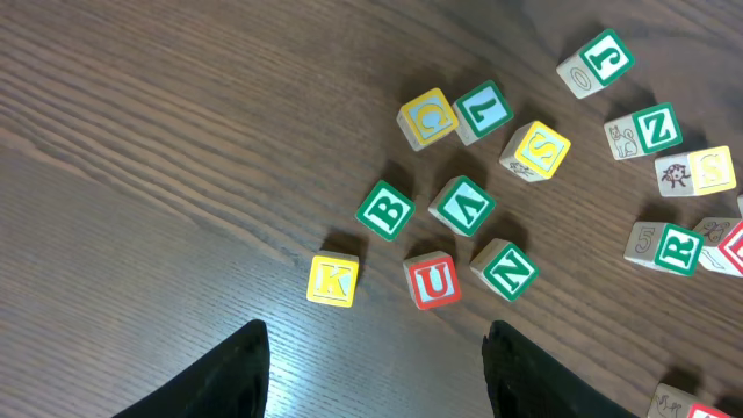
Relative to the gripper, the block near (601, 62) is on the right.
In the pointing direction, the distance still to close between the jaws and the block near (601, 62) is 0.200 meters.
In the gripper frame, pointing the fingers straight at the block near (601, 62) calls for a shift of 0.154 meters to the right and 0.051 meters up.
